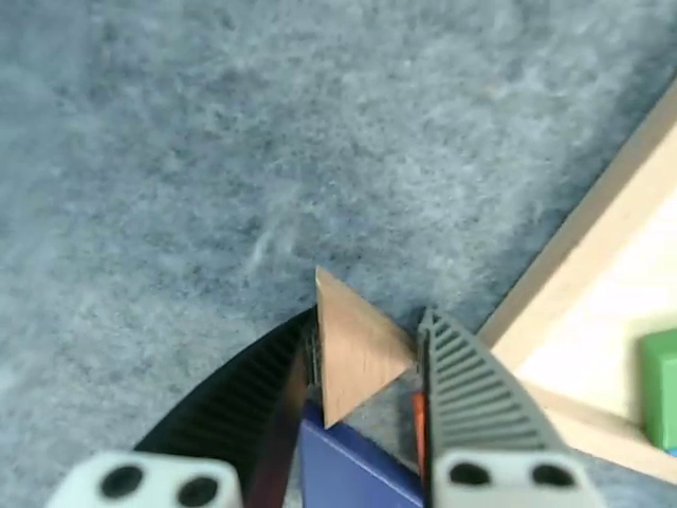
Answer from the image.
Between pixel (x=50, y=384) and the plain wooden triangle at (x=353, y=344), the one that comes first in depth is the plain wooden triangle at (x=353, y=344).
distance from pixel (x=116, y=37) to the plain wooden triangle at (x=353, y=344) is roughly 8.8 centimetres
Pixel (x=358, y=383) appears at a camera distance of 12.7 centimetres.
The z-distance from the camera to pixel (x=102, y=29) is 10.3 centimetres.
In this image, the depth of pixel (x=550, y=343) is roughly 13.0 centimetres.
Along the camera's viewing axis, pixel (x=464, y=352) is 10.6 centimetres out.
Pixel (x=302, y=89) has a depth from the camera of 10.6 centimetres.
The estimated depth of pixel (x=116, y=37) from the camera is 10.3 centimetres.
